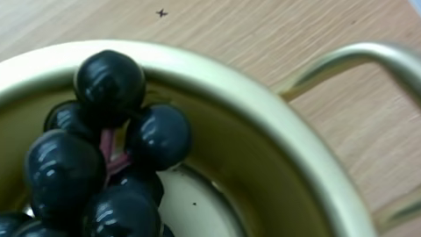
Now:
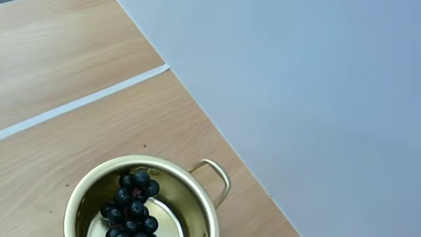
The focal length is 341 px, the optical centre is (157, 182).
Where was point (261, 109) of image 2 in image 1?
out of view
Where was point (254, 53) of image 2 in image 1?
out of view
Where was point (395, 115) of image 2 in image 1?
out of view
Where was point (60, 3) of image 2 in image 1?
out of view
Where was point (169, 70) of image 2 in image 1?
out of view
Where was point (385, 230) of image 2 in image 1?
out of view
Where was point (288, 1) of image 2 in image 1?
out of view
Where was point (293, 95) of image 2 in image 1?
out of view
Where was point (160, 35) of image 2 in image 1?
out of view
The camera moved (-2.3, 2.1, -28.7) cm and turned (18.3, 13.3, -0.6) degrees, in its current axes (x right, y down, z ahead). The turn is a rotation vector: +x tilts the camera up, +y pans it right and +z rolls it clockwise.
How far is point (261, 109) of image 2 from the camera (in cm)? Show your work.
In image 1: out of view, so can't triangulate
Depth ≈ 42.6 cm
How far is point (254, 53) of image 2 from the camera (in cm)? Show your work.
In image 1: out of view, so can't triangulate
Depth ≈ 39.5 cm
